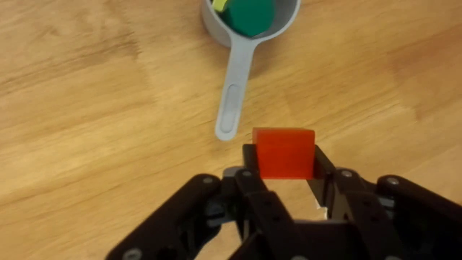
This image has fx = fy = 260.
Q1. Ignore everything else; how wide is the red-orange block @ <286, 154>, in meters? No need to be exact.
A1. ~0.03m.

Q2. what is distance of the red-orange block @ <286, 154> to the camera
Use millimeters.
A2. ~157mm.

